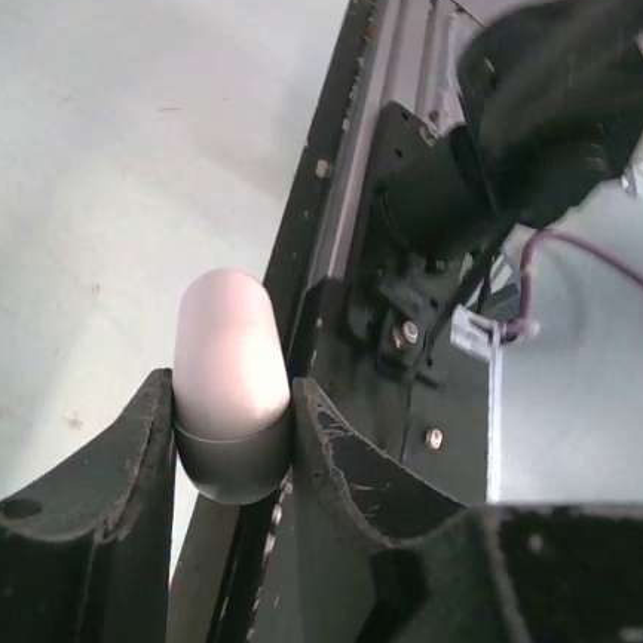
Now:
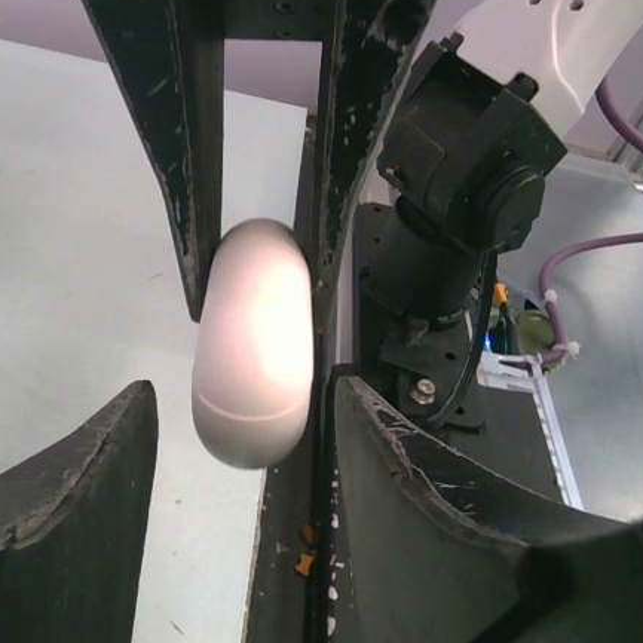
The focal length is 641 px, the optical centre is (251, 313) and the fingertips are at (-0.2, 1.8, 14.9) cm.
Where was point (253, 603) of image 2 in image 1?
[192, 519]
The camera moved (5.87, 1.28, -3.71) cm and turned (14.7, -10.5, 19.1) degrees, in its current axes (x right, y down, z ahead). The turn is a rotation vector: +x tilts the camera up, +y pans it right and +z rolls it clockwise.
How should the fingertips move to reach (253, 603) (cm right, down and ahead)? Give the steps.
In image 1: (192, 519)
Lens distortion: small
With the camera's turn undone = (192, 519) rotated by (-14.7, 10.5, -19.1) degrees = (419, 711)
Parallax in x = 419 − 253 = 166 px
Pixels from centre = 419 − 251 = 168 px
Depth = (focal length × move right − pixels from centre × move ahead) ÷ parallax = (641 × 5.87 − 168 × (-3.71)) ÷ 166 = (3762.67 − (-623.28)) ÷ 166 = 4385.95 ÷ 166 = 26.4 cm
Right of the camera = (x − centre x) × depth ÷ focal length = (253 − 251) × 26.4 ÷ 641 = 0.1 cm
Down from the camera = (y − centre y) × depth ÷ focal length = (603 − 313) × 26.4 ÷ 641 = 11.9 cm
From the fingertips = (right, down, depth) − fingertips = (0.1, 11.9, 26.4) − (-0.2, 1.8, 14.9) = (0.3, 10.1, 11.5) cm
Between the fingers? no
